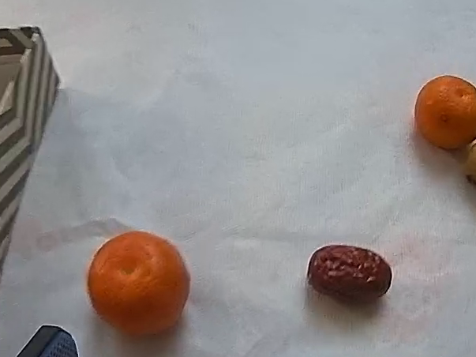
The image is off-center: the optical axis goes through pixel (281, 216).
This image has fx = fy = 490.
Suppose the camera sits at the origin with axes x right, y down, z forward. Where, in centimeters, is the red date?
2.4, 2.3, 16.0
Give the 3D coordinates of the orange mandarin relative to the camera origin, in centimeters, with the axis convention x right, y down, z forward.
-4.2, 2.4, 14.0
